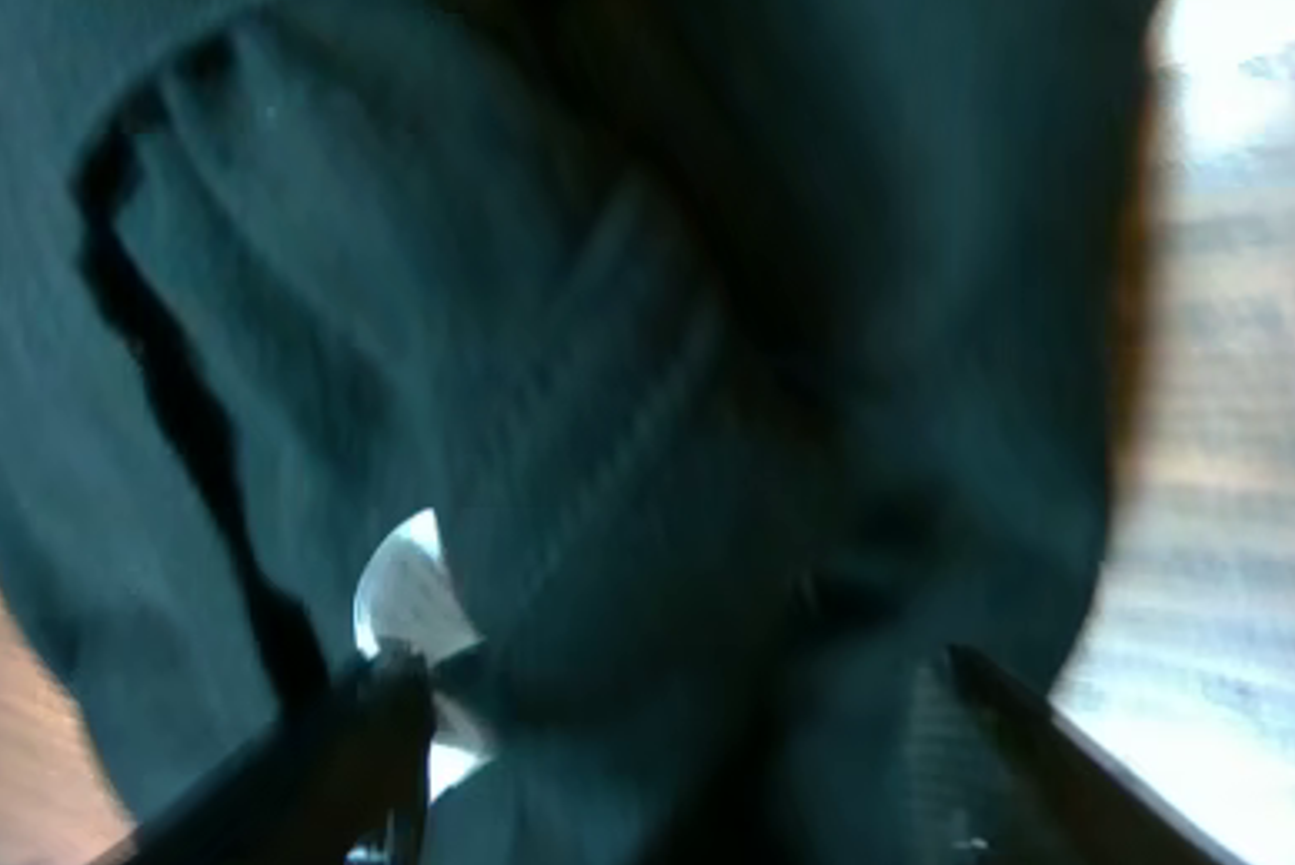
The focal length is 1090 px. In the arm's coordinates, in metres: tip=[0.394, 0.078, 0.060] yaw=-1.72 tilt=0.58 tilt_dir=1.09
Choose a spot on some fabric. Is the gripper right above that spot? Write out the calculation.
Fabric: at (532, 51)
Where the gripper would land: (892, 487)
Error right in the image ≈ -0.040 m
Error up in the image ≈ 0.055 m
Image right, in the arm's axes = (cos(yaw), sin(yaw)) = (cos(-1.72), sin(-1.72)) = (-0.149, -0.989)
Image up, in the arm's axes = (-sin(yaw), cos(yaw)) = (0.989, -0.149)
Move = error right × image right + error up × image up = -0.040 × (-0.149, -0.989) + 0.055 × (0.989, -0.149) = (0.060, 0.031) m
Goal = tip + move = (0.394, 0.078) + (0.060, 0.031) = (0.454, 0.109) m
Length of the move = √(0.060² + 0.031²) = 0.068 m
Lined up (within 0.02 m)? 0.068 ≥ 0.02, so no
